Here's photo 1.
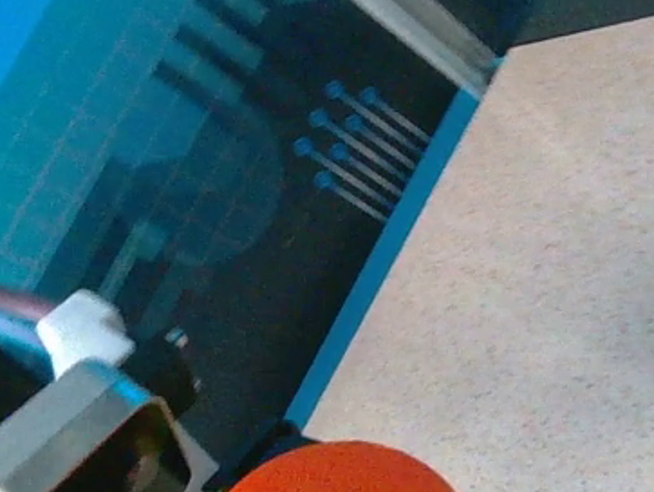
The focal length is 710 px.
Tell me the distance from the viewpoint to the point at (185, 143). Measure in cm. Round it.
~74 cm
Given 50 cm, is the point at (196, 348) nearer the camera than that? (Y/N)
N
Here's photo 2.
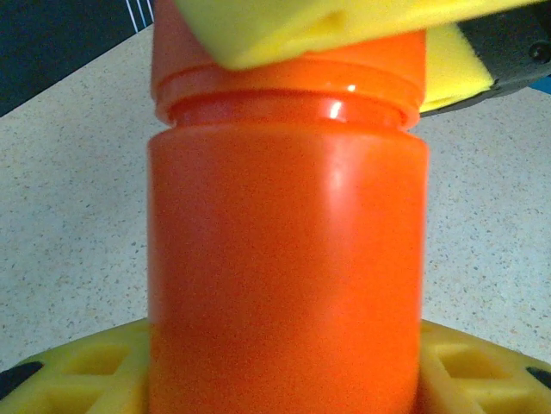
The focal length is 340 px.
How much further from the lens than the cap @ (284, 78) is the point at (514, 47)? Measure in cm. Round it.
~5 cm
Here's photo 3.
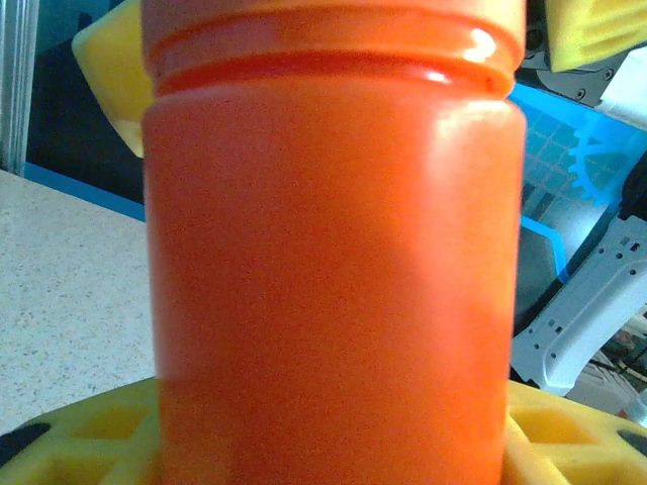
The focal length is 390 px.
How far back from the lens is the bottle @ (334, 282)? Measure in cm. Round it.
~4 cm
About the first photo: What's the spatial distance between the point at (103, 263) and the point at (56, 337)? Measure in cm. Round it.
~55 cm
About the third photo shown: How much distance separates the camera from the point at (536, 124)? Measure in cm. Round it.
~63 cm
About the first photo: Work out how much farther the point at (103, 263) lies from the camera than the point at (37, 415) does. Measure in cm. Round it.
~57 cm
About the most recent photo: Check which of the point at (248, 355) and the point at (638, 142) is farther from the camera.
The point at (638, 142)
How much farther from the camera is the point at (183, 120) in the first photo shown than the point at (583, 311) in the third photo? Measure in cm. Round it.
36 cm
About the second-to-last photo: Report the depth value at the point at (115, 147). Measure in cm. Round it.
~39 cm
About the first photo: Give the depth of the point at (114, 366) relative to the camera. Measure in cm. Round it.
~18 cm
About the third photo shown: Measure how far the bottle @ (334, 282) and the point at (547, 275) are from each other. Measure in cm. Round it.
~84 cm
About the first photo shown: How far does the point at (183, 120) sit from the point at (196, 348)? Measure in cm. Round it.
~24 cm
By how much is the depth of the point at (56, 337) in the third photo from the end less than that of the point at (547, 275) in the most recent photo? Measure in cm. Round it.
57 cm
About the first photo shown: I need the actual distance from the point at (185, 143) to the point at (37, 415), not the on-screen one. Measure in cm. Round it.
~61 cm
